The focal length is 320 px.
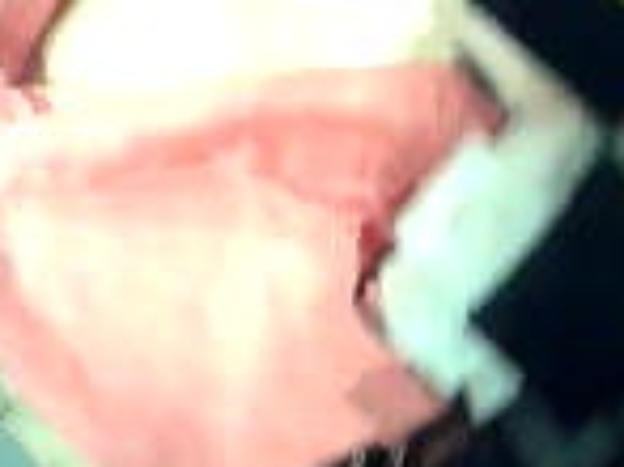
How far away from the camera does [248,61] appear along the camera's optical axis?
4.15 inches

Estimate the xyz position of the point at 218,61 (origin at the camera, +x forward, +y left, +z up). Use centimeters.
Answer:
(10.9, 3.6, 6.6)

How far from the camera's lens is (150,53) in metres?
0.117

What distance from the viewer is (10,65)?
123 mm

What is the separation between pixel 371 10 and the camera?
0.288 ft

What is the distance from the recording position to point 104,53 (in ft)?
0.406

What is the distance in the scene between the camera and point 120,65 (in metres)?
0.123

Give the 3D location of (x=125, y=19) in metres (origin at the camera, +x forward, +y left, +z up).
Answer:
(0.115, 0.091, 0.100)

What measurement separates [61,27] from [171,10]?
9.4 centimetres

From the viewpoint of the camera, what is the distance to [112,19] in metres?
0.117

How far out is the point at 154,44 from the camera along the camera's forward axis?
11.5cm

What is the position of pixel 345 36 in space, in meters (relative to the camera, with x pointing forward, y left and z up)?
(0.093, -0.013, 0.065)

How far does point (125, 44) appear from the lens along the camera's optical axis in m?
0.119

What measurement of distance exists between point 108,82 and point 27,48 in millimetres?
81
